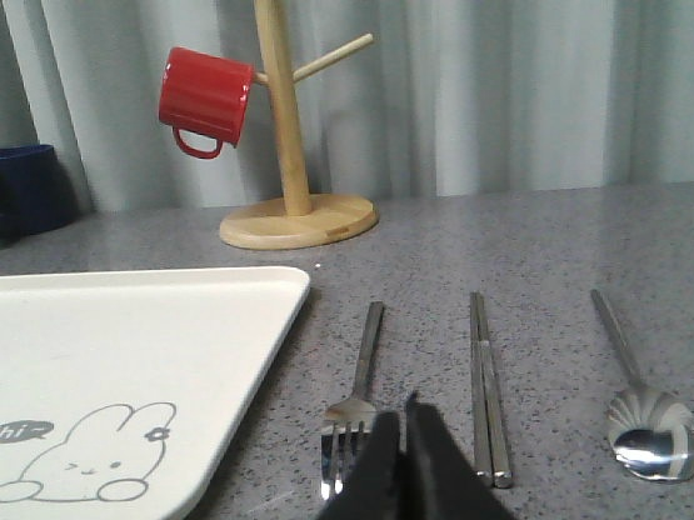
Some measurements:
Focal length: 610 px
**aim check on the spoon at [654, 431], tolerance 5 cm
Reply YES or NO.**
NO.

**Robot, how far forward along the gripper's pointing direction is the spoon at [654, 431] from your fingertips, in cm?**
Around 12.0 cm to go.

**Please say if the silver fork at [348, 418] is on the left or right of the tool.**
Left.

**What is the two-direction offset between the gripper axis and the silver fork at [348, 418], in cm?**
Shift 2.6 cm to the left and 8.3 cm down.

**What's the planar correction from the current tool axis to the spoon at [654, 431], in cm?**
To center the spoon at [654, 431] on the tool axis, the gripper moves 10.2 cm to the right and 7.5 cm down.

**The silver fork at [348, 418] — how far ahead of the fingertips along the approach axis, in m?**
0.141 m from the fingertips.

